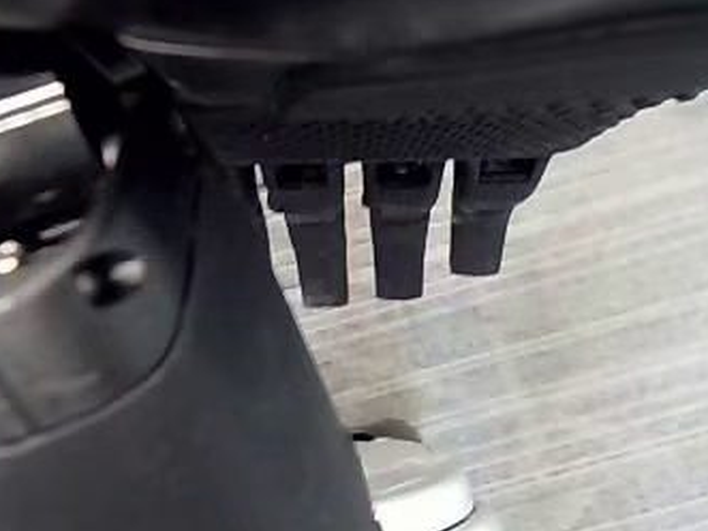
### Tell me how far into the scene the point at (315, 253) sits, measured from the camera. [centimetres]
15.2

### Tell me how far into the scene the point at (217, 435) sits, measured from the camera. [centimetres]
6.6

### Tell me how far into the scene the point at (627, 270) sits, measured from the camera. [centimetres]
59.4

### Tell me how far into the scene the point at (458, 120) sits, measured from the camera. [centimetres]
8.0

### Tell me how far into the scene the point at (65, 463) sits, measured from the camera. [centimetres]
5.7

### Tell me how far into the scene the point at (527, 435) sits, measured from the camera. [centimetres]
58.2

